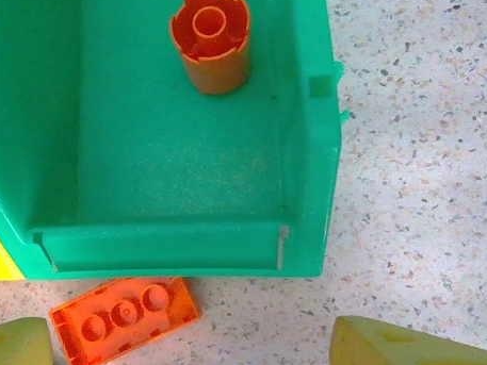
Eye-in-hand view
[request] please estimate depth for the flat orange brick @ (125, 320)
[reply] 19.0 centimetres
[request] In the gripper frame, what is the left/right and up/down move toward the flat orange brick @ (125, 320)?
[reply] left: 2.8 centimetres / down: 6.8 centimetres
